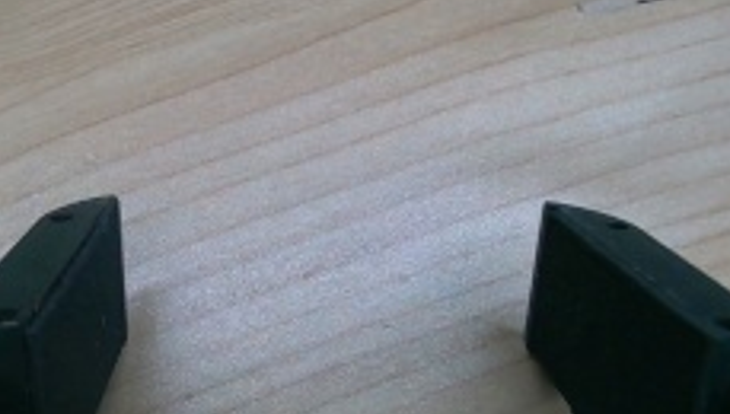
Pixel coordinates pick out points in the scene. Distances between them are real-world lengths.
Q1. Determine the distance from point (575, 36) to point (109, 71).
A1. 9.2 cm

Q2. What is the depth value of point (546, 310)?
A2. 9.6 cm

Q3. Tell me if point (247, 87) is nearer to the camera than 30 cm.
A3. yes

